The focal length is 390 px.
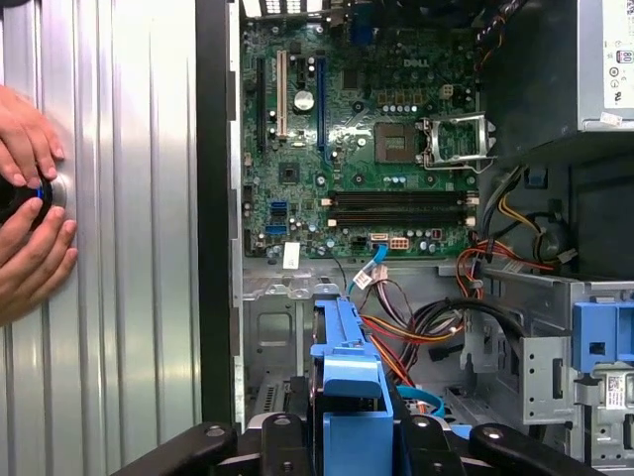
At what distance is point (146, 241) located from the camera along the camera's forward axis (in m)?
0.42

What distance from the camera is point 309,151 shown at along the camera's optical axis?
1.328 feet

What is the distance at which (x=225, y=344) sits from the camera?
0.25 m

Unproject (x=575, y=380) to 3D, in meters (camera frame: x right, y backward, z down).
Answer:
(0.180, -0.270, 0.095)

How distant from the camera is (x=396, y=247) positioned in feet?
1.31

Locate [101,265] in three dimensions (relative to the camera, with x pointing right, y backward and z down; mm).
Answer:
(-230, -416, 23)

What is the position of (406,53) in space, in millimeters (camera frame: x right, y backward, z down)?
(93, -406, -198)

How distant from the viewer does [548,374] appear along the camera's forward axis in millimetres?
268

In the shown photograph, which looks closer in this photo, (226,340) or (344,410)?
(344,410)

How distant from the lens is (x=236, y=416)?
0.26 meters

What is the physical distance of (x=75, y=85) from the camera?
1.349 ft

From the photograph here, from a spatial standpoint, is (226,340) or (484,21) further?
(484,21)

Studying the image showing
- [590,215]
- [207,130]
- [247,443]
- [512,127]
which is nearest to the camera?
[247,443]

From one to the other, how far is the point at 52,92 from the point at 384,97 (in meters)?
0.35

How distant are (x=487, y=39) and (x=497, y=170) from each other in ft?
0.43

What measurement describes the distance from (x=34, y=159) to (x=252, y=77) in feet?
0.74

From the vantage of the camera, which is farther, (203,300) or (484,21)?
(484,21)

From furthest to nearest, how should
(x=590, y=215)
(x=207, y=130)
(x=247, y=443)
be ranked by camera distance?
1. (x=590, y=215)
2. (x=207, y=130)
3. (x=247, y=443)

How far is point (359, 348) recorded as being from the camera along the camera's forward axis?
0.463ft

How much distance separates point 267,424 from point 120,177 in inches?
15.16

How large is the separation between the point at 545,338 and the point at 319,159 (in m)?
0.26

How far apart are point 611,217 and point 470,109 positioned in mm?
170

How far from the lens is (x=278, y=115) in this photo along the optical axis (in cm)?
39.0
